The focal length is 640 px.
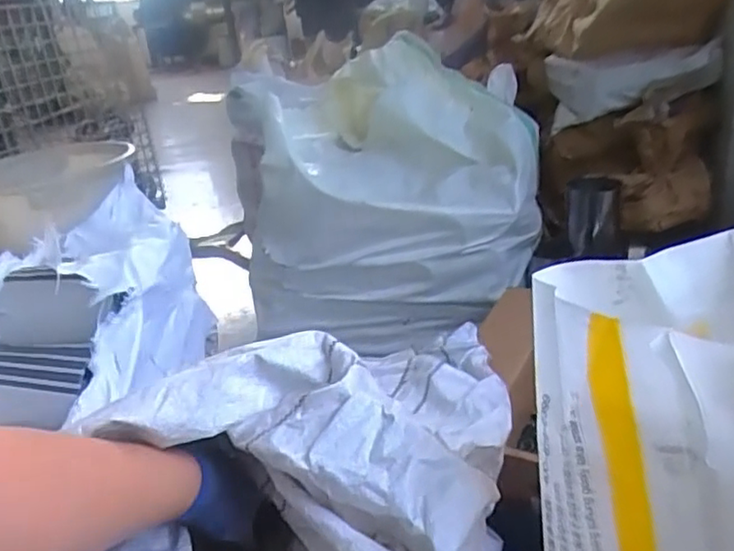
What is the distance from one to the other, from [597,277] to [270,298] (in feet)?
2.895

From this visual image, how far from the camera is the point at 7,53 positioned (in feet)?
6.599

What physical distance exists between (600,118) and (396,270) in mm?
729

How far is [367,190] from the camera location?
1130 mm

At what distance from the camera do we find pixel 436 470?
18.26 inches

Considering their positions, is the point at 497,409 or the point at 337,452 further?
the point at 497,409

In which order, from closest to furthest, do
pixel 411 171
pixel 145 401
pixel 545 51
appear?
pixel 145 401
pixel 411 171
pixel 545 51

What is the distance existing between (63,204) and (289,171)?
1.879 feet

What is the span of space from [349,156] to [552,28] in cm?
82.0

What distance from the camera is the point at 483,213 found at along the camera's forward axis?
1067 millimetres

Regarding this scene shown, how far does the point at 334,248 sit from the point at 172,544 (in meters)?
0.661

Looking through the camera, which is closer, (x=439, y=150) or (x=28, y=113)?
(x=439, y=150)

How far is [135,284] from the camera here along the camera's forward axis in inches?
31.08

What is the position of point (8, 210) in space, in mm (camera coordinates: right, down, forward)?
(-774, -141, 1388)

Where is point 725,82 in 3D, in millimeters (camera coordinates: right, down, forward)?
(856, -461, 1536)

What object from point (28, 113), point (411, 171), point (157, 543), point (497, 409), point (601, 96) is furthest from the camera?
point (28, 113)

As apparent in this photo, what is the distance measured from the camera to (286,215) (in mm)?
1187

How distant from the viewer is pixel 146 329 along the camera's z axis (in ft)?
2.759

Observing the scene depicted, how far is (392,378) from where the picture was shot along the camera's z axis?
77.3 cm

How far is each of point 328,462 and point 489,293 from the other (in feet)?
2.353

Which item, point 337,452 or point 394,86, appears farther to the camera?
point 394,86

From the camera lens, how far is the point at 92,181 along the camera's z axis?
4.609ft

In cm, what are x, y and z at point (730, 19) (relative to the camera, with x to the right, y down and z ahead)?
(80.6, -56.8, 142.6)
